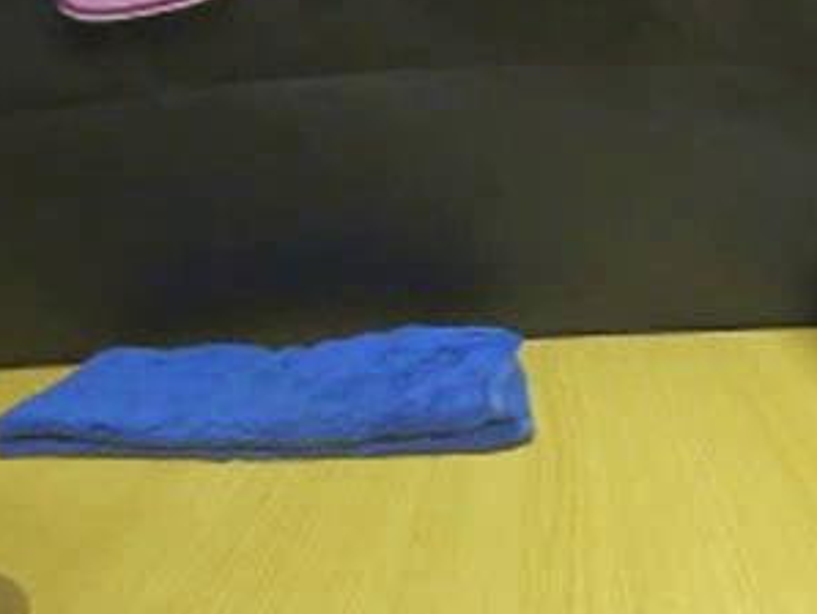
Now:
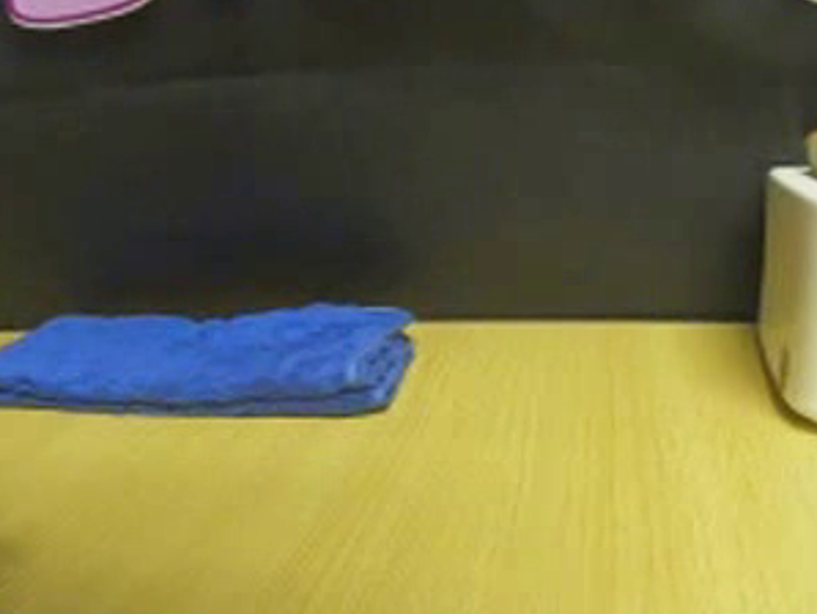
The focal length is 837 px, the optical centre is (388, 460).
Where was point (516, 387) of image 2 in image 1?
[654, 409]
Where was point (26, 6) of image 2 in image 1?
out of view
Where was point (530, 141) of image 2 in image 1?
[646, 146]
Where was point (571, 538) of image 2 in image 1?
[806, 575]
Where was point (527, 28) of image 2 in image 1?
[643, 26]
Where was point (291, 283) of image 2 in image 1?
[384, 303]
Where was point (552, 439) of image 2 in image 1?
[732, 467]
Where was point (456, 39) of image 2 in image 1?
[571, 37]
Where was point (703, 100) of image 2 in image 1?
[815, 101]
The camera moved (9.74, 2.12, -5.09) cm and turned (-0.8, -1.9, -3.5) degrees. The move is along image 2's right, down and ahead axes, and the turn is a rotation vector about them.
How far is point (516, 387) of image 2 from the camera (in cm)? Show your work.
In image 1: (654, 409)
Lens distortion: too large to triangulate
Depth by eye ≈ 50.3 cm
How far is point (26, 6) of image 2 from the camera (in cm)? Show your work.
In image 1: out of view, so can't triangulate
Depth by eye ≈ 46.1 cm
